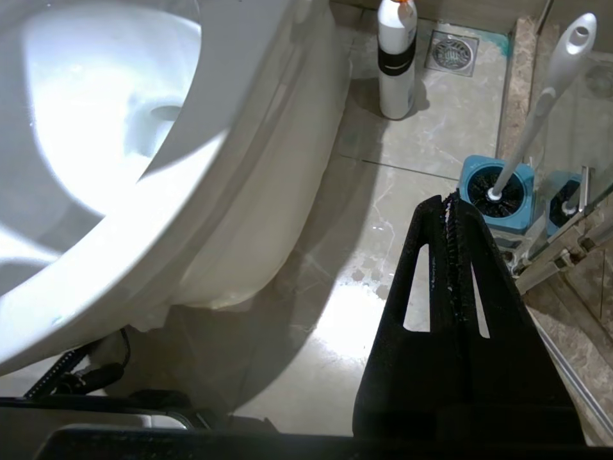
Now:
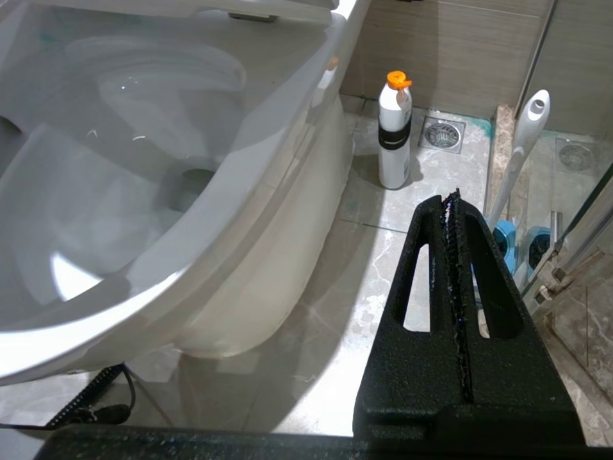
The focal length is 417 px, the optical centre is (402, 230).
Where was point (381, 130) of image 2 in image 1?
[381, 52]
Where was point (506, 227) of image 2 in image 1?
[524, 172]
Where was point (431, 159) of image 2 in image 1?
[439, 84]
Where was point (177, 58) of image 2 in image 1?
out of view
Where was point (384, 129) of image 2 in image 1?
[384, 51]
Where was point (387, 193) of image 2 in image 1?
[389, 124]
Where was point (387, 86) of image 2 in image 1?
[387, 0]
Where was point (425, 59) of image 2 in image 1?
out of view
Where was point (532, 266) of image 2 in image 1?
[554, 223]
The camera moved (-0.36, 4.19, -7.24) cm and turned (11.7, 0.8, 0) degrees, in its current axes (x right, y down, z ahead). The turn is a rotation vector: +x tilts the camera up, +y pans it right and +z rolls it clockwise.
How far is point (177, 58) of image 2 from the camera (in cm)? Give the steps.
Same point in image 1: out of view, so can't triangulate
Depth ≈ 53.8 cm
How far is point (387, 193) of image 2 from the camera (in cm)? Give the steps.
Same point in image 1: (389, 124)
Lens distortion: small
With the camera's turn undone = (389, 124) rotated by (-11.7, -0.8, 0) degrees = (384, 211)
Shift in y = 211 − 193 = 18 px
Pixels from centre = 211 − 230 = -19 px
Depth = (focal length × move down − pixels from centre × move ahead) / shift = (417 × 4.19 − (-19) × (-7.24)) / 18 = (1747.23 − 137.56) / 18 = 1609.67 / 18 = 89.4 cm
